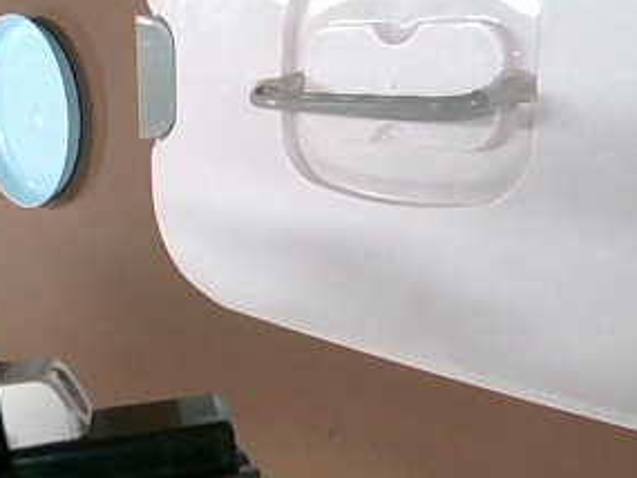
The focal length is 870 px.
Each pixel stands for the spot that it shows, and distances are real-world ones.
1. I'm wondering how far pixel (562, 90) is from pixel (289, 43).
5.2 inches.
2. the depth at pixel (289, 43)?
15.6 inches.
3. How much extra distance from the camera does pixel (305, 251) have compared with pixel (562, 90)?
3.8 inches.
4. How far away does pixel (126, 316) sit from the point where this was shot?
31.1 inches.
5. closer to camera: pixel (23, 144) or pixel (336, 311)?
Pixel (336, 311).
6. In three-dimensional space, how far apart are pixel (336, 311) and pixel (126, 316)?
16.9 inches.
